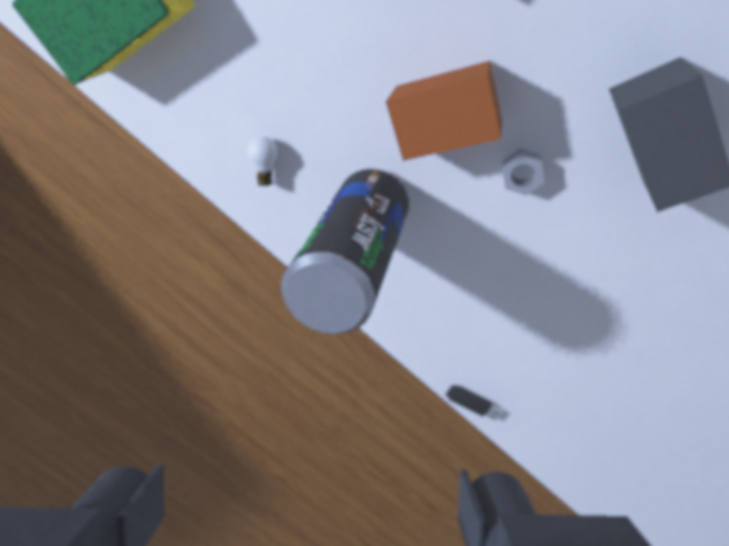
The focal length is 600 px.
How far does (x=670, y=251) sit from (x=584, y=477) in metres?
0.236

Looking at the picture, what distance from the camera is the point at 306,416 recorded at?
4.991ft

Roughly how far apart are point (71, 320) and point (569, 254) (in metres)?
1.421

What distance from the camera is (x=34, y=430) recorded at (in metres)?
1.801

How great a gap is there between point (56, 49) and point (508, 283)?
348mm

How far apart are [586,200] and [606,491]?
28.8 centimetres

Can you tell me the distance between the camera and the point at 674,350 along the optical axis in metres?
0.447

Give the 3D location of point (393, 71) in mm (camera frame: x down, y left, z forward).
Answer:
(-132, -19, 387)

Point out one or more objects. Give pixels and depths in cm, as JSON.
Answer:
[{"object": "bulb", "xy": [263, 159], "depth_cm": 41.8}, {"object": "block", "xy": [445, 112], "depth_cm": 35.3}, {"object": "nut", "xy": [528, 183], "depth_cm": 39.6}, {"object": "sponge", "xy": [102, 5], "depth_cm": 36.6}, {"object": "can", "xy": [347, 254], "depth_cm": 31.9}, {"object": "plug", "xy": [474, 403], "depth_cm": 50.6}]

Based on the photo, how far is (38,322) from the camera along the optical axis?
1.556m

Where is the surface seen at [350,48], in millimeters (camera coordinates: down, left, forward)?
(-146, 9, 386)

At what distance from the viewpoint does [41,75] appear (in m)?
1.189

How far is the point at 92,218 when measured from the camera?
4.414 feet

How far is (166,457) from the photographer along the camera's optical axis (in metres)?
1.731

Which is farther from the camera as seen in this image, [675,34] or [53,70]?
[53,70]

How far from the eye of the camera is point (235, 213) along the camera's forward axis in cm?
47.0
